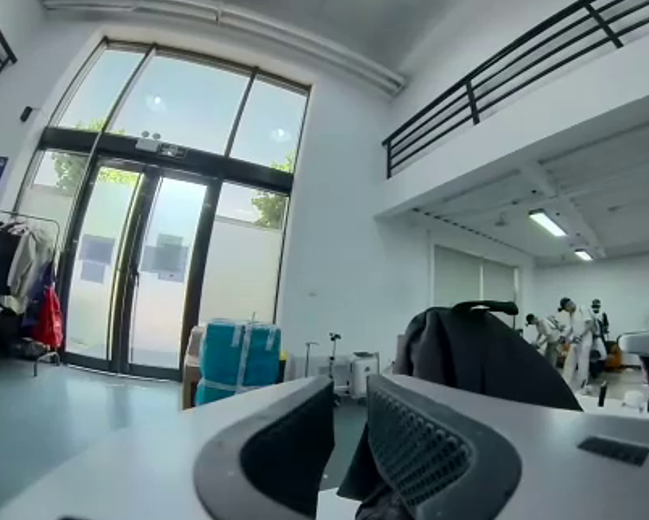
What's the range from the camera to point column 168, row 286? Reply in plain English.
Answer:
The distance from the camera to point column 168, row 286 is 243.4 cm.
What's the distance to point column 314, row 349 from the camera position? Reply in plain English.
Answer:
The z-distance from the camera to point column 314, row 349 is 271.6 cm.
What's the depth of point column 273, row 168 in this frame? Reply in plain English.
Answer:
Point column 273, row 168 has a depth from the camera of 296.9 cm.
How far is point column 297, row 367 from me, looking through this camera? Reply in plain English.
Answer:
Seen from the camera, point column 297, row 367 lies at a depth of 251.9 cm.
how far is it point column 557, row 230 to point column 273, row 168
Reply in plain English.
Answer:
From point column 557, row 230 to point column 273, row 168 it is 390.2 cm.
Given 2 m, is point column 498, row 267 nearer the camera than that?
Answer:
nope
